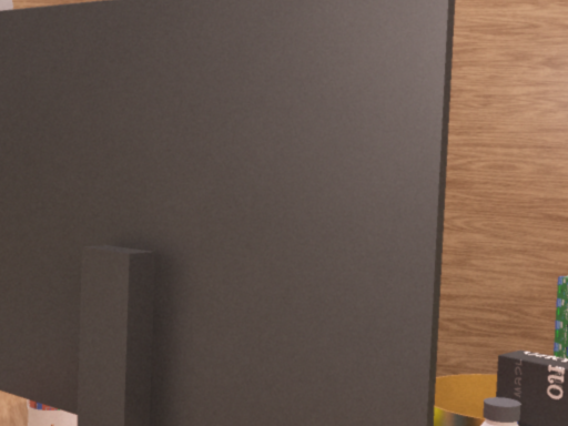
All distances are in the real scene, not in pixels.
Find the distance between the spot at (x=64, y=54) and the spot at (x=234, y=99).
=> 19.7 centimeters.
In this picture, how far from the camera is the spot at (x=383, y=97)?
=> 58.0 centimeters.
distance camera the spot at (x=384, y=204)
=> 58.1 centimeters.
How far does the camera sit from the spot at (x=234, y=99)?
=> 66.1 centimeters.
